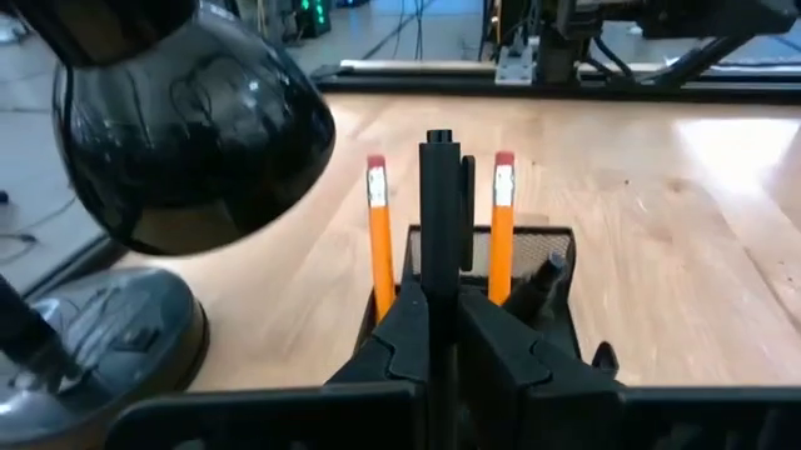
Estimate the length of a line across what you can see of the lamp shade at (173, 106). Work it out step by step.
Physical span: about 10.6 cm
Endpoints: (58, 142), (298, 68)
Span in pixels = sqrt((298 - 58)^2 + (142 - 68)^2) = 251 px
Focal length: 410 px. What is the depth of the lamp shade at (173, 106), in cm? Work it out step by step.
Depth = focal length * physical span / span in pixels = 410 * 10.6 / 251 = 17.3 cm
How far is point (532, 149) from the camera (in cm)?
44.6
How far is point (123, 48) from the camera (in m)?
0.15
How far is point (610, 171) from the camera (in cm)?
39.9
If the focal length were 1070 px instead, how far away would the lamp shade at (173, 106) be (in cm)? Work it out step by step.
Depth = focal length * physical span / span in pixels = 1070 * 10.6 / 251 = 45.2 cm
